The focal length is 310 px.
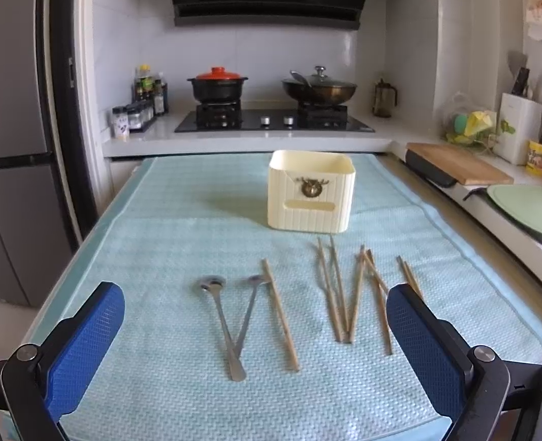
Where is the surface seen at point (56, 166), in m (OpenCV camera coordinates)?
(-0.760, -0.180, 0.912)

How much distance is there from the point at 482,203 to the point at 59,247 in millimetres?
1432

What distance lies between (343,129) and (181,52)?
0.883 m

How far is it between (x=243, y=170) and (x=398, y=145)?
553 mm

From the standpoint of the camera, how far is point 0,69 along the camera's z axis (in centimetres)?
70.7

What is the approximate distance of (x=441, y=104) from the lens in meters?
1.088

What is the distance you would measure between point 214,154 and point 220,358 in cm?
77.4

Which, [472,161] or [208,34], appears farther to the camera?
[208,34]

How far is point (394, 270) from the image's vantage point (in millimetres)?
514

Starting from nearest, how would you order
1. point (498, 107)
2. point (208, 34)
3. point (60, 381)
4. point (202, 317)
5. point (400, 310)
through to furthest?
point (60, 381), point (400, 310), point (202, 317), point (498, 107), point (208, 34)

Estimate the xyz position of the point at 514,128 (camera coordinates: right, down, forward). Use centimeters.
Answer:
(90.3, -31.0, 86.1)

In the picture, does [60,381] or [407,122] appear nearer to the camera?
[60,381]

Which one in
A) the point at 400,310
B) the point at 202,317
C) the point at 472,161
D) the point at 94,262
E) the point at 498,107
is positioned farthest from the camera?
the point at 498,107

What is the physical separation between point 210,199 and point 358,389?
546mm

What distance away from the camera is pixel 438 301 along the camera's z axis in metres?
0.438

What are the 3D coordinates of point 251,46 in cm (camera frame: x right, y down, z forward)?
(-8.7, -84.7, 136.8)

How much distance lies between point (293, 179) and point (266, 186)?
9.83 inches

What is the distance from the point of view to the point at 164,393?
29.8 cm

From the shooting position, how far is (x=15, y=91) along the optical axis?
758 millimetres

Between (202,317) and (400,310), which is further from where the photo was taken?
(202,317)

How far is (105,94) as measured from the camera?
95.8 cm

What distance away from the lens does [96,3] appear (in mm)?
745

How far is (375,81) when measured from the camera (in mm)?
1495
